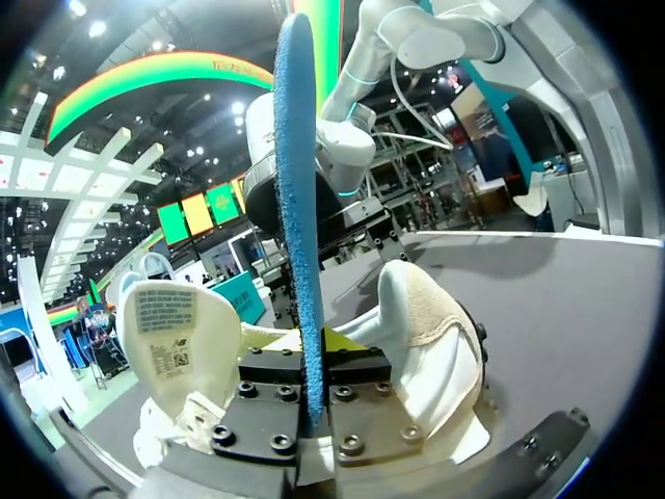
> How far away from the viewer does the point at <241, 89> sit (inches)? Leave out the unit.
152.7
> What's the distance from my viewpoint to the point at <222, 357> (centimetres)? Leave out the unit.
10.9
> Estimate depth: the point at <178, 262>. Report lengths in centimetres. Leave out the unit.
571.1
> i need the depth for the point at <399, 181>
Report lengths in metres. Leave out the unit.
2.259
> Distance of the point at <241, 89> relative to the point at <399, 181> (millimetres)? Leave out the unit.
4360
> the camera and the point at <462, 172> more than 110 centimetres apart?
yep
